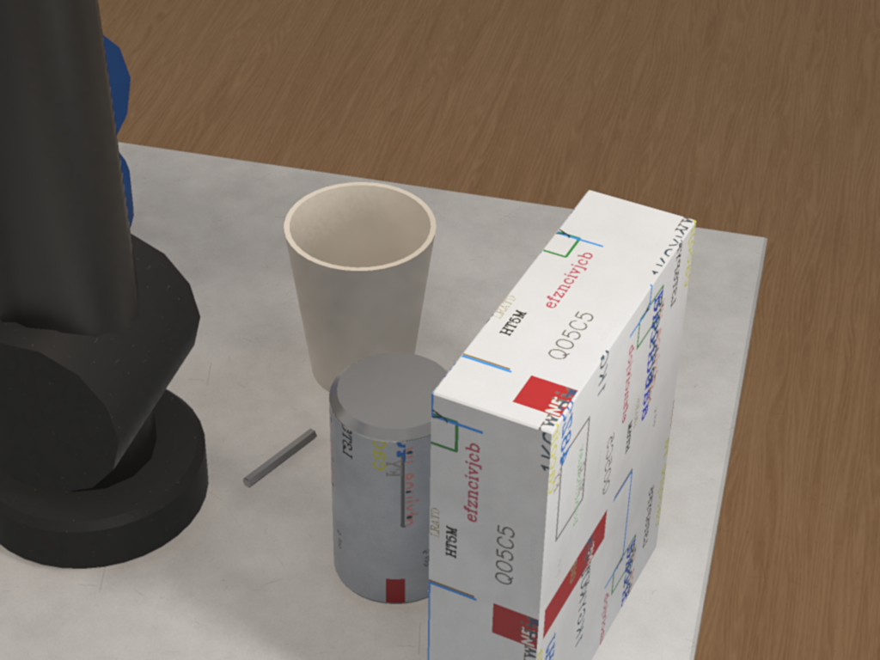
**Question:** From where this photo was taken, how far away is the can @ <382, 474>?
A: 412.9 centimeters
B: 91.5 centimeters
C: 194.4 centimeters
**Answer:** B

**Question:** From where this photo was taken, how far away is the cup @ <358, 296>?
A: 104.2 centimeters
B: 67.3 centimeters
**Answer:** A

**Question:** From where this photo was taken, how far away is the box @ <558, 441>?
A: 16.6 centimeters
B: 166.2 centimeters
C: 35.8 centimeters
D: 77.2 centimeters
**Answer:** D

